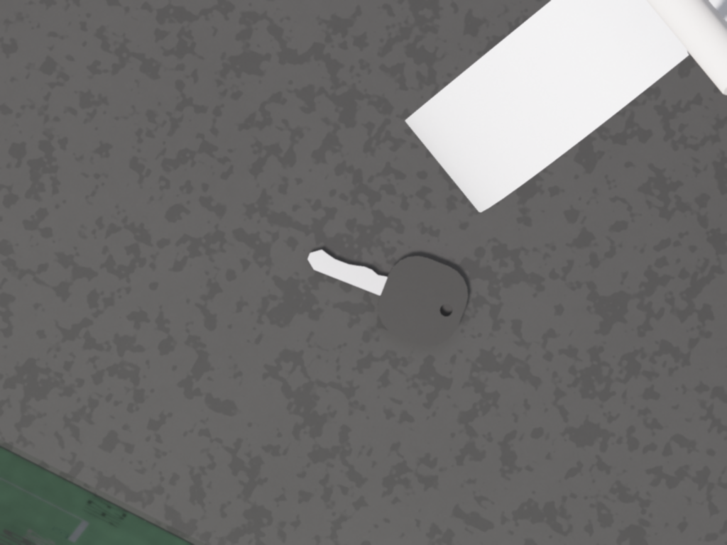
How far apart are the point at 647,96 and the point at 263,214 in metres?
0.127

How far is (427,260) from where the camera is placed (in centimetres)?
100.4

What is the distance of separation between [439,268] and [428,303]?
0.45 inches

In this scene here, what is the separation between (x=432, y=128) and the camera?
2.070ft

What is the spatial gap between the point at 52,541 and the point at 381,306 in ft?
2.133

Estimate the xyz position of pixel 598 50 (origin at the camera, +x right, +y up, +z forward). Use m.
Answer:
(0.044, 0.042, 0.597)

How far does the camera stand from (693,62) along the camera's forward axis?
1.006m

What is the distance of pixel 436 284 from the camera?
1004mm

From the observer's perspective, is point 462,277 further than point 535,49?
Yes

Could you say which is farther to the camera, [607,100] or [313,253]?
[313,253]

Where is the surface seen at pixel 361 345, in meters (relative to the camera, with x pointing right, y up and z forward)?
(-0.001, -0.023, 1.009)

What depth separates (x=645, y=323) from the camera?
1.009 metres

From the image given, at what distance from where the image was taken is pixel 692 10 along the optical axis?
0.560m

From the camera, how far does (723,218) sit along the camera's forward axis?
1.007m

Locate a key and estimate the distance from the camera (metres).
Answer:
(407,294), 1.004 metres

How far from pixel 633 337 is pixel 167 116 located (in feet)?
0.536

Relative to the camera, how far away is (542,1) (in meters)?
1.005
